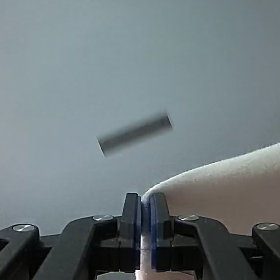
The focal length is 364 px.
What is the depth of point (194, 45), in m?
2.130
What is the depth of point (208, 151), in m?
2.086
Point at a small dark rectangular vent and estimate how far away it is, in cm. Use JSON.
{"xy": [134, 132], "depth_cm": 207.3}
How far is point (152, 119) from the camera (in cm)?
208.5
